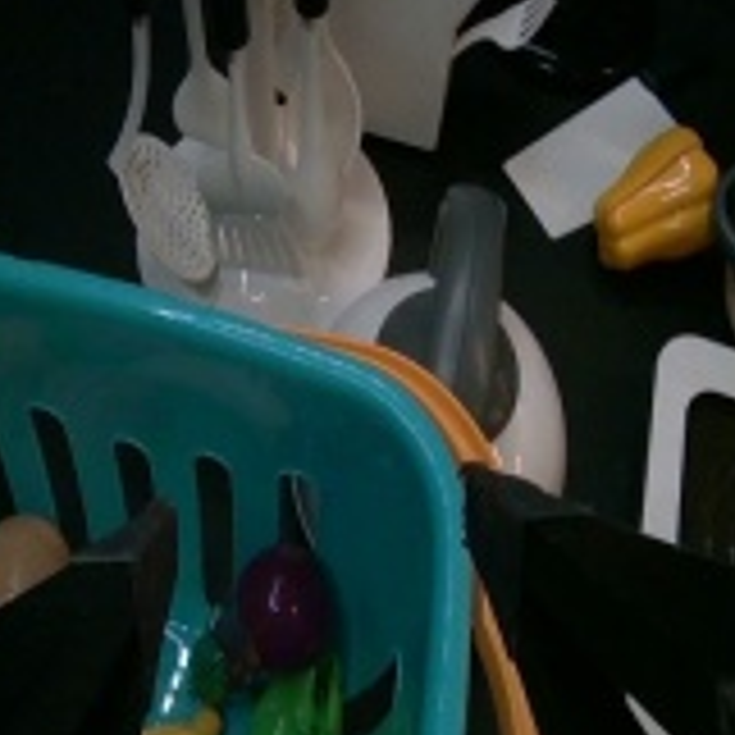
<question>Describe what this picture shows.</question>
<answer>A dark gripper is at the rim of a teal slotted basket holding a purple item and some green ones, with white kitchen utensils, a white object with a grey handle and a yellow-orange pepper on a dark surface beyond it.</answer>
<question>What's farther from the viewpoint: the surface at 641,299 or the surface at 262,732?</question>
<answer>surface at 641,299</answer>
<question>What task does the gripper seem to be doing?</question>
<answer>It seems to be gripping the side of a teal basket, perhaps to move it.</answer>
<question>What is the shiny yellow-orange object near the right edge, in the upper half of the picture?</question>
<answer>A toy bell pepper</answer>
